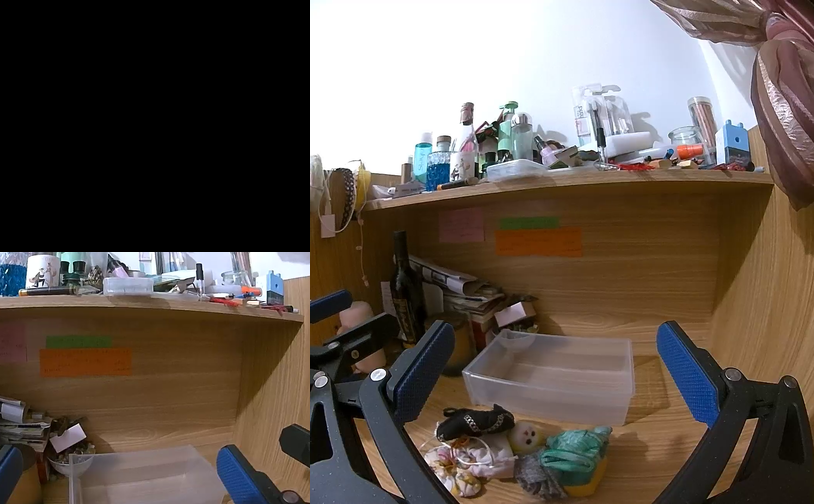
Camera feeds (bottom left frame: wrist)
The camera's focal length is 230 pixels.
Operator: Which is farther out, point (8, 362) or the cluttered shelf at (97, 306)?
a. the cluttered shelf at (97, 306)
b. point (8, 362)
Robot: b.
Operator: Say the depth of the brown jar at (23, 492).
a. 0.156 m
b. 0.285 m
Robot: b.
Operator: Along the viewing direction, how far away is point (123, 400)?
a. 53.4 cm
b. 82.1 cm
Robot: a.
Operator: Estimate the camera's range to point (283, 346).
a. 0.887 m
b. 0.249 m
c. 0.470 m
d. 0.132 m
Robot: c.
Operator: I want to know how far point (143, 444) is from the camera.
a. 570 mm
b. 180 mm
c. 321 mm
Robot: a.
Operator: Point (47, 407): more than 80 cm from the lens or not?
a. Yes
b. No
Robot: b.
